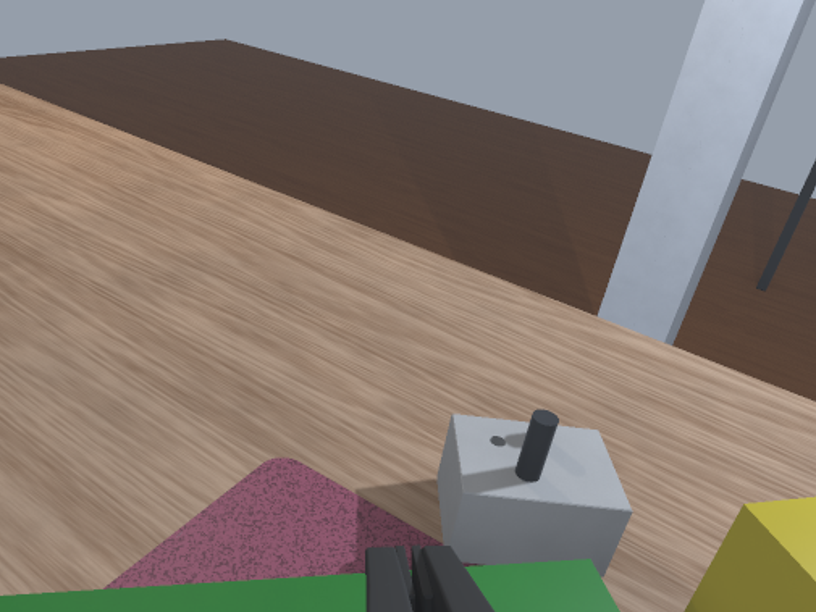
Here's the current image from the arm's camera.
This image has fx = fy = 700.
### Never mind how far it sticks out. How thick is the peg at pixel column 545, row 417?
0.4 in

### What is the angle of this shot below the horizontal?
28 deg

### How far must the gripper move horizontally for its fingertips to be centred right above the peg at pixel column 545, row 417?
6.5 in

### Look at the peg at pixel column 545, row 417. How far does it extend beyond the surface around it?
1.2 in

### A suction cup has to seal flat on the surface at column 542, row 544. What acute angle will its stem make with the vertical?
90 deg

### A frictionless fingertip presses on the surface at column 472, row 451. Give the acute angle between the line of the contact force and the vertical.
0 deg

